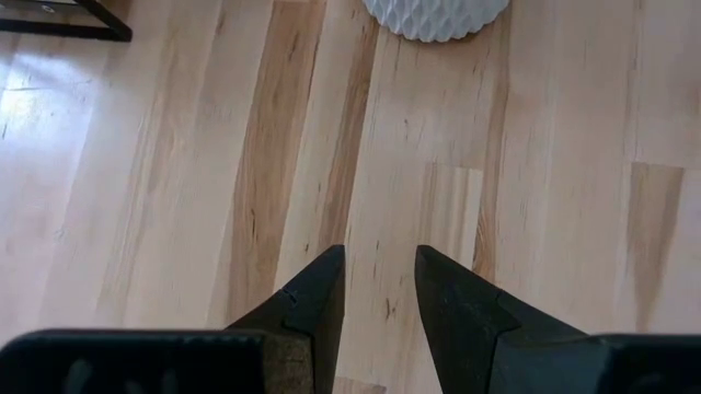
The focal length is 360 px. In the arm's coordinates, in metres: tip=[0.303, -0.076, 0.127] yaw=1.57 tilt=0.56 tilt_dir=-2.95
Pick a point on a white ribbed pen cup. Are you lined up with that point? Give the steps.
White ribbed pen cup: pixel (429, 21)
Spot straight below the gripper: (392, 266)
Offset right in the picture ≈ 0.029 m
Offset up in the picture ≈ 0.159 m
Picture right, in the arm's axes = (cos(yaw), sin(yaw)) = (cos(1.57), sin(1.57)) = (0.001, 1.000)
Picture up, in the arm's axes = (-sin(yaw), cos(yaw)) = (-1.000, 0.001)
Move = offset right · picture right + offset up · picture up = 0.029 · (0.001, 1.000) + 0.159 · (-1.000, 0.001) = (-0.159, 0.029) m
New position = tip + move = (0.303, -0.076) + (-0.159, 0.029) = (0.144, -0.047) m
Distance to move = √((-0.159)² + 0.029²) = 0.162 m
Lined up (within 0.02 m)? 0.162 ≥ 0.02, so no
